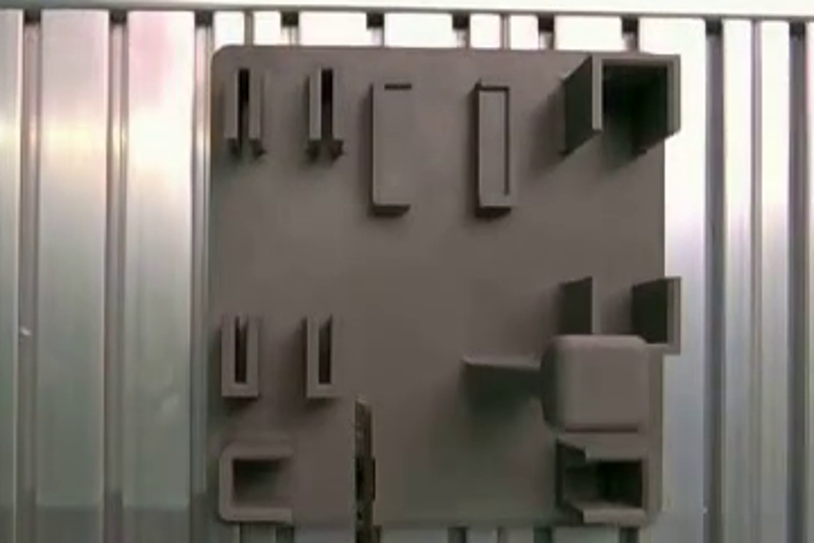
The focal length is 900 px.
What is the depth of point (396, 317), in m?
0.41
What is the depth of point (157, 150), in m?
0.41
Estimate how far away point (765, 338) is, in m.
0.42
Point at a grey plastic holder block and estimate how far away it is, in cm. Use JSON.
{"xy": [414, 243], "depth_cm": 40.7}
